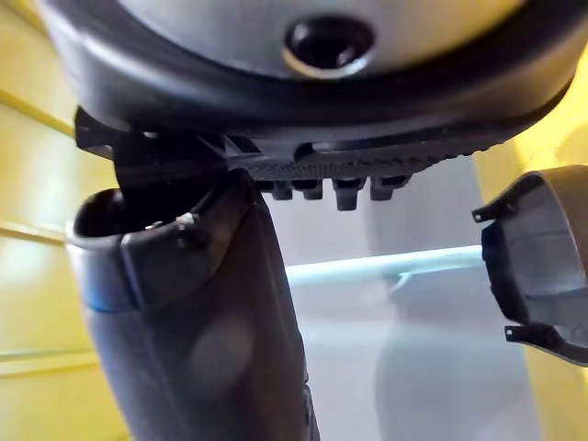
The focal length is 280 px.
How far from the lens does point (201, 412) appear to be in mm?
63

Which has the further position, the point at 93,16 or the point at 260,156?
the point at 260,156

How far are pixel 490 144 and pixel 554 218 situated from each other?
177 mm

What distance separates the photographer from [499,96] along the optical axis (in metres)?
0.054

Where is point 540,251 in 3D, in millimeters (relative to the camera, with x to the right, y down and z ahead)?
(182, 18, 209)

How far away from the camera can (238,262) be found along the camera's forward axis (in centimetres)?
6.3

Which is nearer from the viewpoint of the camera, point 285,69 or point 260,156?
point 285,69

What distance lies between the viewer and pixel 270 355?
0.230ft

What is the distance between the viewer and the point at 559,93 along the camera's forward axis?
0.194ft

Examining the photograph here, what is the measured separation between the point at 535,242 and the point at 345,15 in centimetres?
24.9

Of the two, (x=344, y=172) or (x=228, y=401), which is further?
(x=344, y=172)

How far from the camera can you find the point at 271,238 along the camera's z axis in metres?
0.077

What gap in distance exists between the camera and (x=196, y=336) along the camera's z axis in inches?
2.27

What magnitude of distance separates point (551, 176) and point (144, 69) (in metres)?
0.241

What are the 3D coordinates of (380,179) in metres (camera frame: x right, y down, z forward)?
(0.031, -0.018, 0.104)

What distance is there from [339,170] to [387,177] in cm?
2.1

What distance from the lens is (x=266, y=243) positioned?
2.92 inches

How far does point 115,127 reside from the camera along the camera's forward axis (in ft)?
0.199

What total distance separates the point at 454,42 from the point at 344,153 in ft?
0.102

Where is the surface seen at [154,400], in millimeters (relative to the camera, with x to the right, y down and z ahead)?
(-32, 38, 61)
